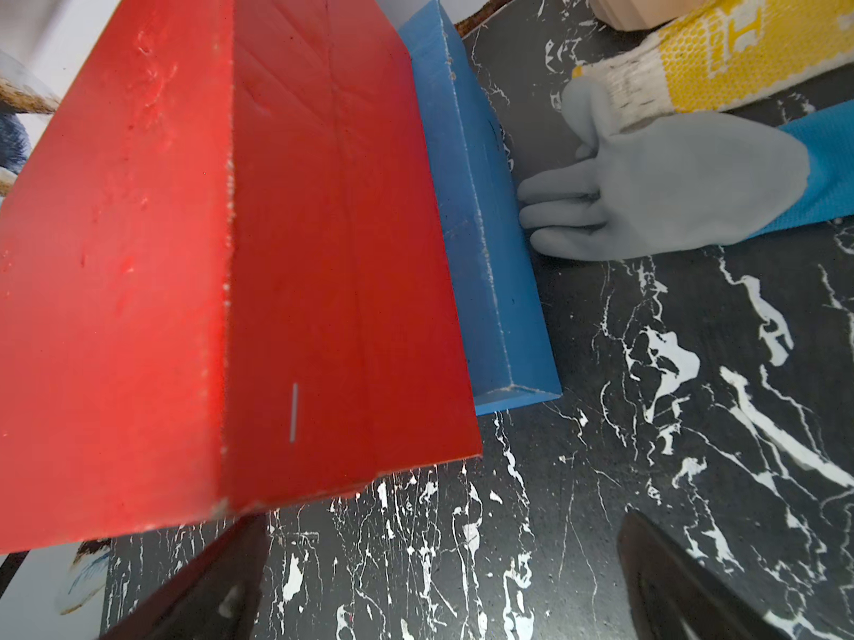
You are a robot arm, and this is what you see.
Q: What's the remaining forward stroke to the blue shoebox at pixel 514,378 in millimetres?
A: Still 78 mm.
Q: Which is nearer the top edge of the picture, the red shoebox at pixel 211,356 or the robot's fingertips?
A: The red shoebox at pixel 211,356 is closer to the top edge than the robot's fingertips.
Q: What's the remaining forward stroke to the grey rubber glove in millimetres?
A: Still 179 mm.
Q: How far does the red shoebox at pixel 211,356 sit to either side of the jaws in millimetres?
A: Probably 47 mm left.
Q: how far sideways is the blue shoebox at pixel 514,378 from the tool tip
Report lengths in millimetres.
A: Just about 31 mm right.
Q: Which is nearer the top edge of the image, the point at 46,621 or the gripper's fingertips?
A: The gripper's fingertips are closer to the top edge than the point at 46,621.
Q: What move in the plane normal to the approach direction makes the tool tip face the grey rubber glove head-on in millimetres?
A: 150 mm right and 61 mm up, roughly.
